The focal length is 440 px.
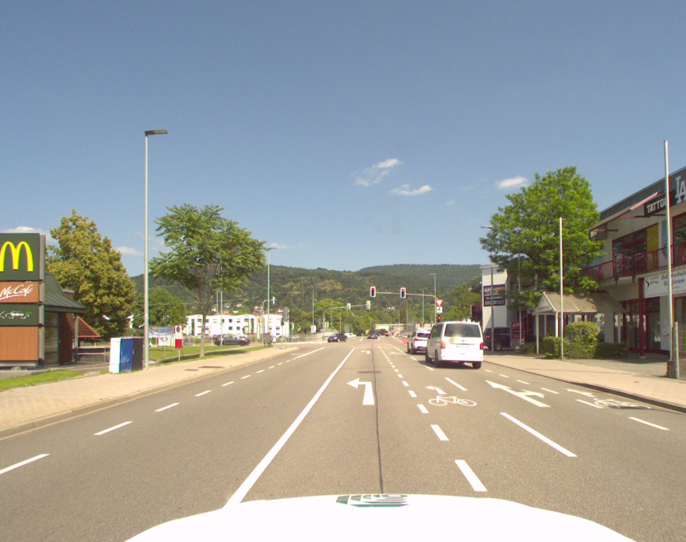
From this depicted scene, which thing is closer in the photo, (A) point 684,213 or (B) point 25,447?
(B) point 25,447

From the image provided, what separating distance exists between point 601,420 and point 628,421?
1.36ft

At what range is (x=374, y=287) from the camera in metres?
45.5

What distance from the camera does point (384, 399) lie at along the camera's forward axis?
9.19 metres

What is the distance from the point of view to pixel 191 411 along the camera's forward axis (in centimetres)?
844

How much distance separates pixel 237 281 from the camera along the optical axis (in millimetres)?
24679

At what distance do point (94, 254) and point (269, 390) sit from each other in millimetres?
37789

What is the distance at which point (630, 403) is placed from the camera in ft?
28.9

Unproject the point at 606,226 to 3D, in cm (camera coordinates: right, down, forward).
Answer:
(1660, -270, 2716)

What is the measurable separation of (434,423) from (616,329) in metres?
24.3

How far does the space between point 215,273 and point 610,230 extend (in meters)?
24.0

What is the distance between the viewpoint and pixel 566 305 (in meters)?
22.7

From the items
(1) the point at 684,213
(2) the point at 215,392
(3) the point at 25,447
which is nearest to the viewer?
(3) the point at 25,447

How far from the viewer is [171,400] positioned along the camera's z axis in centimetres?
999

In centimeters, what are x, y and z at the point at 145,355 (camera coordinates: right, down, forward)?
(-749, 322, 1681)

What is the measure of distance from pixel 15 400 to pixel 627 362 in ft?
69.9

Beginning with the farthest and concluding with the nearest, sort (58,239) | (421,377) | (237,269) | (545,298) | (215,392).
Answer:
(58,239), (237,269), (545,298), (421,377), (215,392)

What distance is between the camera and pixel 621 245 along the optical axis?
86.9 feet

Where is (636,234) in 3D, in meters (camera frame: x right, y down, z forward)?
(18.05, -2.17, 26.40)

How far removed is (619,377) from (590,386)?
1852 millimetres

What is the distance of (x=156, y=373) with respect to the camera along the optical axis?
49.6 feet

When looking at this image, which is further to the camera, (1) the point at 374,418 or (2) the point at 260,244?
(2) the point at 260,244
